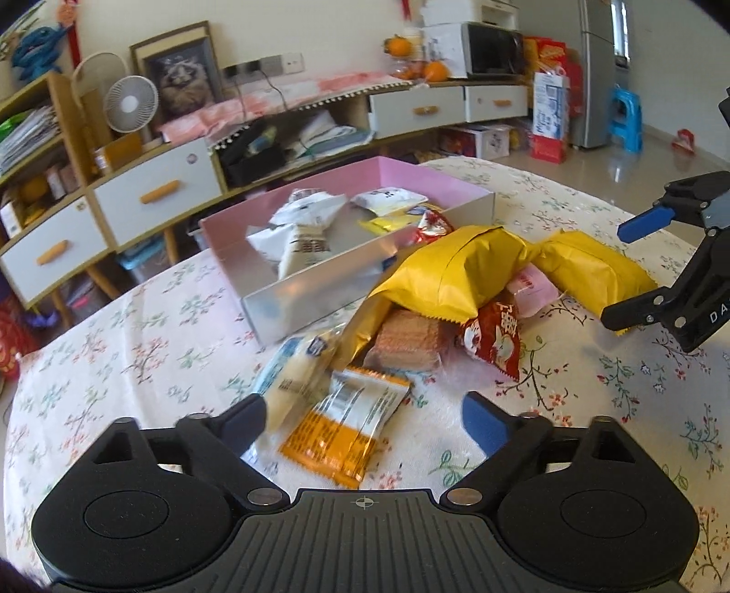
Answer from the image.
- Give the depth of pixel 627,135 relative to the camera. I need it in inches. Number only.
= 63.0
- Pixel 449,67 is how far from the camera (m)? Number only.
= 1.134
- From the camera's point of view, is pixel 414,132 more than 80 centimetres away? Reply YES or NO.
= YES
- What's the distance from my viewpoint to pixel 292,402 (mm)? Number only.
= 184
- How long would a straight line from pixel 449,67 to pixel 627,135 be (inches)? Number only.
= 61.1
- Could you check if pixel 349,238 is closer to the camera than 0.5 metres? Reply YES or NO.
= YES
